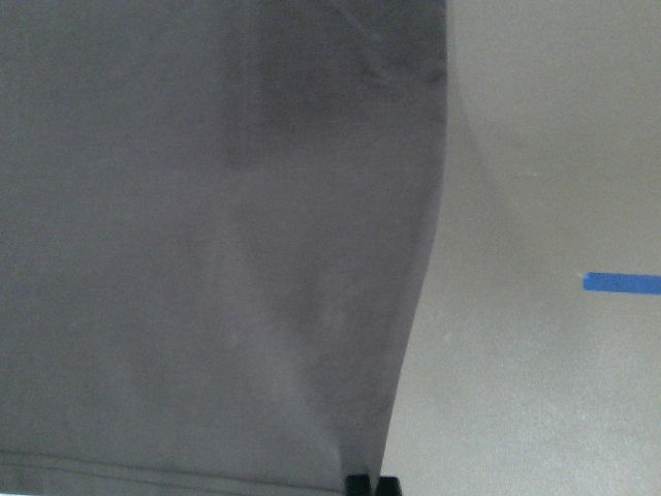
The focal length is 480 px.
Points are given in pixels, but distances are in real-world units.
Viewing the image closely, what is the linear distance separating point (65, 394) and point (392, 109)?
0.247 meters

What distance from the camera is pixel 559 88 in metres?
0.247

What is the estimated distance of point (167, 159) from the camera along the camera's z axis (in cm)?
27.6

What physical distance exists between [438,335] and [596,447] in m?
0.105

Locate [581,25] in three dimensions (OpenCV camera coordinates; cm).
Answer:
(12.6, -11.2, 24.0)

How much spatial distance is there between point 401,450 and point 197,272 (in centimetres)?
16.4

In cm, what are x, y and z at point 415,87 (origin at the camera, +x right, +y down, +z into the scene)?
(4.6, -8.8, 26.3)

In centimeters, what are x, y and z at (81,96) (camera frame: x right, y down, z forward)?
(-15.2, -9.1, 28.9)

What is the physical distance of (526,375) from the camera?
0.884 feet

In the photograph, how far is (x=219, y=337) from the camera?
10.47 inches

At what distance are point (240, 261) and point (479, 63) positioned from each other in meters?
0.169

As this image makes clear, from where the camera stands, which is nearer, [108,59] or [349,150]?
[349,150]

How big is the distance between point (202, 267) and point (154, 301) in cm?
3.4

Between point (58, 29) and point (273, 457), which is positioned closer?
point (273, 457)

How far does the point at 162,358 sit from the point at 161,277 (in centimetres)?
4.6

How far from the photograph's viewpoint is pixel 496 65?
252 millimetres

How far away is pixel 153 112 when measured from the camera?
11.06 inches

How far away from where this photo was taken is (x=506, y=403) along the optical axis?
0.900 feet

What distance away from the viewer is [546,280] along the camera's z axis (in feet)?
0.852

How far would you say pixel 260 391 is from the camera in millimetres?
260

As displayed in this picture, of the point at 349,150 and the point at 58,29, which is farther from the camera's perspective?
the point at 58,29
